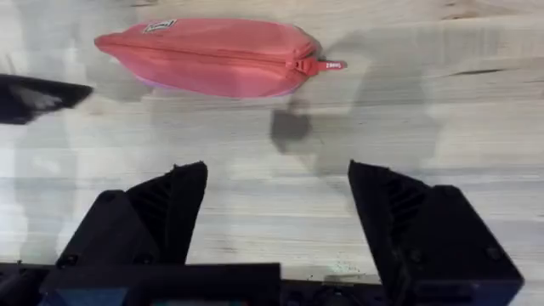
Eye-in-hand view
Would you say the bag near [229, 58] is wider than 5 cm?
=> Yes.
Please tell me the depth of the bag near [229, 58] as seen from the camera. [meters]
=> Around 0.309 m.
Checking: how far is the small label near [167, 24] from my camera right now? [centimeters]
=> It's about 34.2 cm away.
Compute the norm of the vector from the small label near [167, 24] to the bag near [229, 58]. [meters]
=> approx 0.094 m
